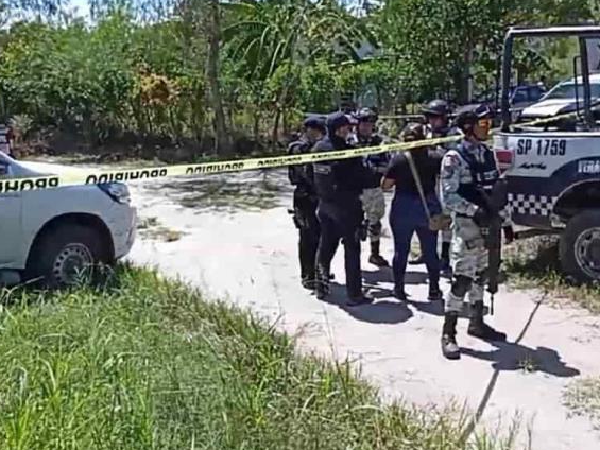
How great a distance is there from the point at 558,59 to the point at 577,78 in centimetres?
1314

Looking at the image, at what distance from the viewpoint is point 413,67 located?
66.1ft

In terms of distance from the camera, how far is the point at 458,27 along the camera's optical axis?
64.7ft

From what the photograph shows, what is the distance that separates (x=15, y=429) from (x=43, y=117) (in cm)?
1871

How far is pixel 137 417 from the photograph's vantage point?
368cm

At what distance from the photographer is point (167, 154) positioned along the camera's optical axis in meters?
19.1

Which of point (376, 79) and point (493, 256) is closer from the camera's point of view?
point (493, 256)

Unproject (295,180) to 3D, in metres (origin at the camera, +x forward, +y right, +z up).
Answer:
(7.53, -0.04, 0.38)

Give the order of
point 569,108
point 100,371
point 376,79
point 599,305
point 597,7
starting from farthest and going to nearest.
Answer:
point 376,79 > point 597,7 > point 569,108 > point 599,305 > point 100,371

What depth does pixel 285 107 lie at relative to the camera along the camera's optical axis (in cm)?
1839

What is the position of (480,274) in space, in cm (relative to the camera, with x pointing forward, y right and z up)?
(586, 120, -33)

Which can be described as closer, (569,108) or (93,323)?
(93,323)

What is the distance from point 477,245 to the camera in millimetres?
5788

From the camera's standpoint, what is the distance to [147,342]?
191 inches

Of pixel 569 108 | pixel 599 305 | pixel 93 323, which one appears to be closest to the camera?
pixel 93 323

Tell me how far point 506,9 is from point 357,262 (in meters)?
13.4

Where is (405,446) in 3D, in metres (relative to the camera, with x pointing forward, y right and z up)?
(3.75, 0.45, -0.94)

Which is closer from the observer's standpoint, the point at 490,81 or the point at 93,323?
the point at 93,323

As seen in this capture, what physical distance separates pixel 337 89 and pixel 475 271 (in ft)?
42.3

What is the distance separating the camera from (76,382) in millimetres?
4108

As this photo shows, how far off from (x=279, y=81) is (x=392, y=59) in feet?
12.8

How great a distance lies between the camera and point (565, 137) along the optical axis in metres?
6.99

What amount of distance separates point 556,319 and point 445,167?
1.62m
